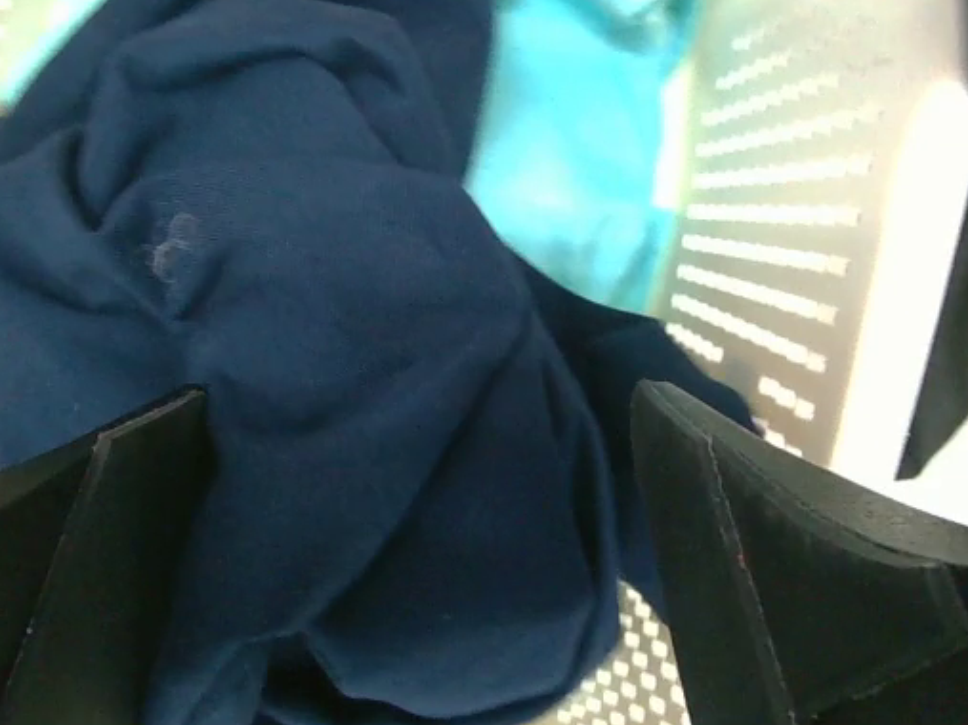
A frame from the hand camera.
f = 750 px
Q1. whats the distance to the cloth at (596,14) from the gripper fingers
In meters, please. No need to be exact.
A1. 0.16 m.

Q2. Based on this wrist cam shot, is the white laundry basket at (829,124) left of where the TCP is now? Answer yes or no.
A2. No.

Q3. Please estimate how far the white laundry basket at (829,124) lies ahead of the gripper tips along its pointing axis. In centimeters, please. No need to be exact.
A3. Around 5 cm forward.

